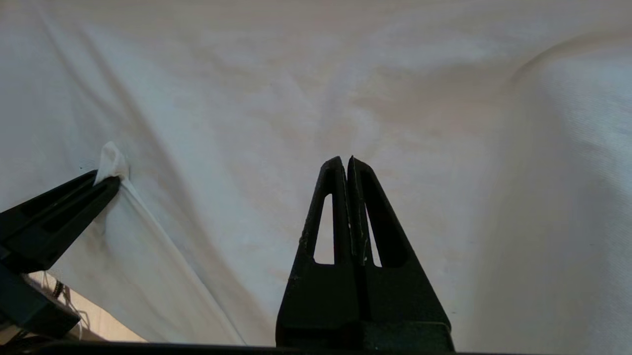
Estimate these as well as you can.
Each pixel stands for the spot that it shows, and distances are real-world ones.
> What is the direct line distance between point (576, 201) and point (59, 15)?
~30.7 cm
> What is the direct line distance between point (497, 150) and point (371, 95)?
~6.3 cm
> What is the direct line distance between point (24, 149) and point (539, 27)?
~34.1 cm
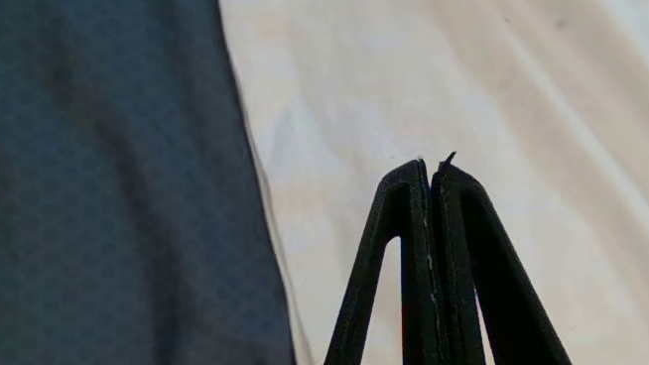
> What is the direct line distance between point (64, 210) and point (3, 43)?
~6.0 cm
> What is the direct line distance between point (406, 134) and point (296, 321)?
~9.6 cm
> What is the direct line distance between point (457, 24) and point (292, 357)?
~16.7 cm
